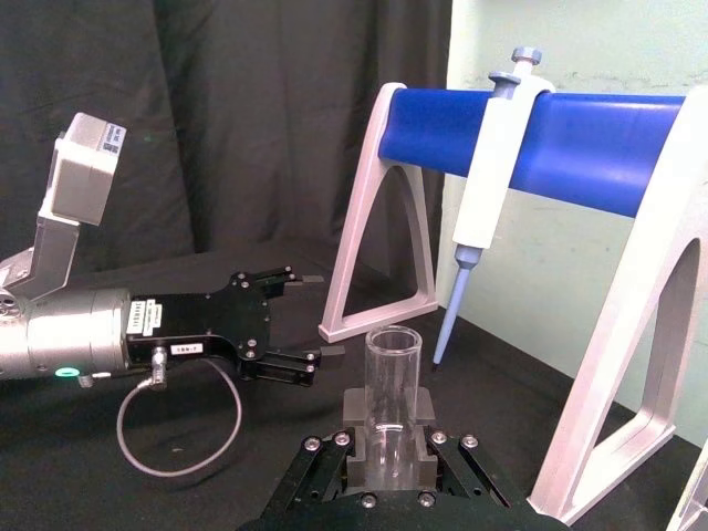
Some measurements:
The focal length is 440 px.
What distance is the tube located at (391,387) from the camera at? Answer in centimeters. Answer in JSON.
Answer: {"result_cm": 14.0}
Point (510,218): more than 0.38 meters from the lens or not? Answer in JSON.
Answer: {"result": true}
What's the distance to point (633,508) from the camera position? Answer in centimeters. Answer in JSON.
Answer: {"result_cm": 31.2}
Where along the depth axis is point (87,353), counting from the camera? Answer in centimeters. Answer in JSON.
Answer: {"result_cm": 28.0}
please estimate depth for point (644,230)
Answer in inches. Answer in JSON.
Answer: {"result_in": 9.3}
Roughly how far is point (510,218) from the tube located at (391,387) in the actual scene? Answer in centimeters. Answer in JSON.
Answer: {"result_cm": 73.0}
